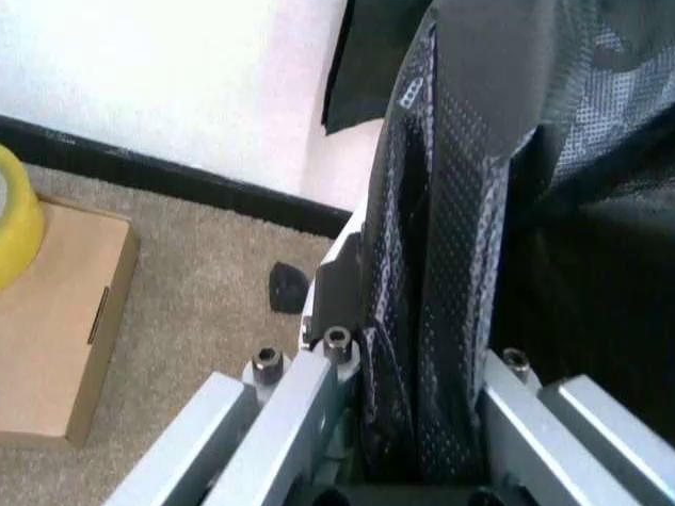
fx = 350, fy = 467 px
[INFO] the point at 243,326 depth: 45.6 centimetres
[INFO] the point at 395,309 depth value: 8.2 centimetres
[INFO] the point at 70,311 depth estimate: 32.7 centimetres
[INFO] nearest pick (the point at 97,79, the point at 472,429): the point at 472,429
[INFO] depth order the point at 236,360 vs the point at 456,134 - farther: the point at 236,360
